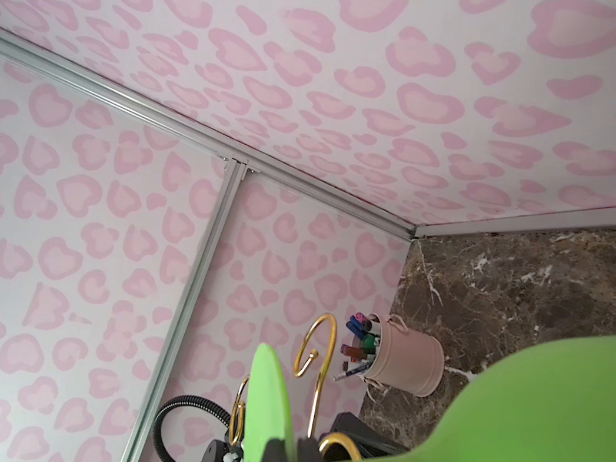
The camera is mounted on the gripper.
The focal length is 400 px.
* **the pink pen cup near 402,364 observed depth:** 59.8 centimetres
* **distance from camera to pixel 103,98:** 69.6 centimetres
* **pixel 70,2 distance from lens:** 50.4 centimetres
* **pixel 398,30 camera range:** 35.1 centimetres
* **depth reading for pixel 212,96:** 61.5 centimetres
* **pixel 299,296 observed depth:** 82.5 centimetres
* **d(the pink pen cup near 402,364, pixel 282,321):** 29.1 centimetres
* **pixel 6,368 camera distance:** 66.2 centimetres
